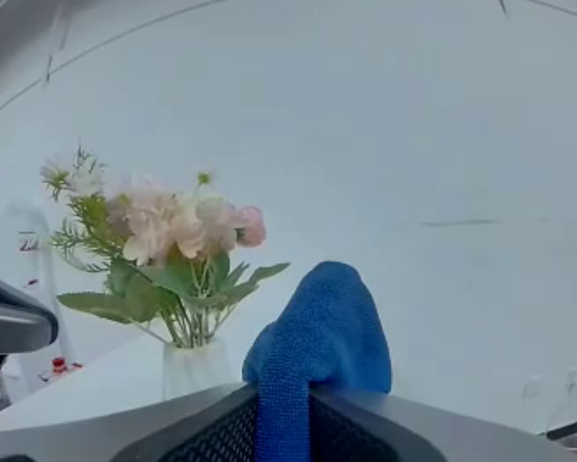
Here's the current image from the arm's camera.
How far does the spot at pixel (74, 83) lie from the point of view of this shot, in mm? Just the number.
1184
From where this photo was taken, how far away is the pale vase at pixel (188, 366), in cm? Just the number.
16.9
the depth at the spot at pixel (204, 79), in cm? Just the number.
102.9
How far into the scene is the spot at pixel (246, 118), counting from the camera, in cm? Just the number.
99.5
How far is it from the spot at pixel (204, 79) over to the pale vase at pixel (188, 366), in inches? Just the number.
46.1
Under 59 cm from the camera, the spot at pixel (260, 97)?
No
